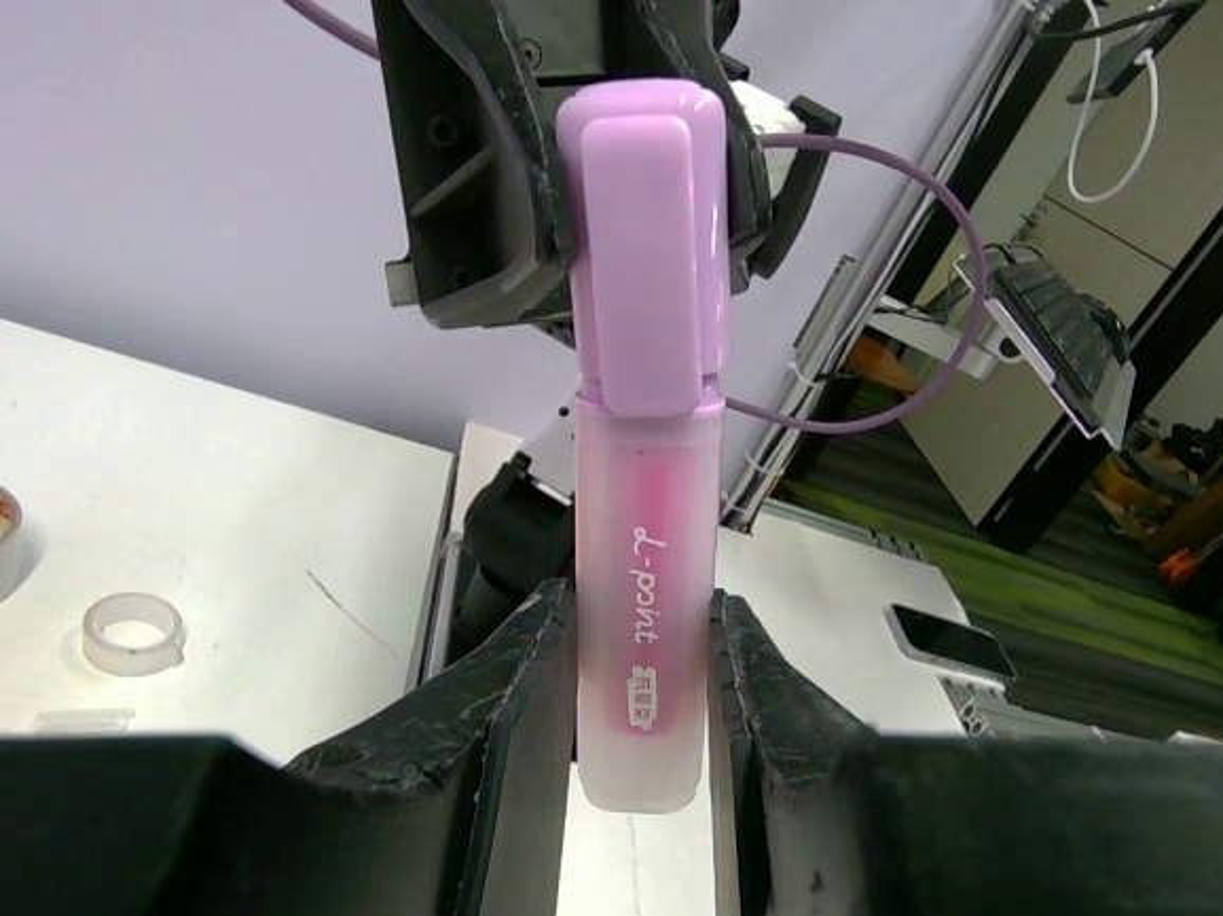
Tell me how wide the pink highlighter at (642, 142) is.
0.9 in
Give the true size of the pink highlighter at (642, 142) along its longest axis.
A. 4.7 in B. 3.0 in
A. 4.7 in
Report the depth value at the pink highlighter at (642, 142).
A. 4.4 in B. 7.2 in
A. 4.4 in
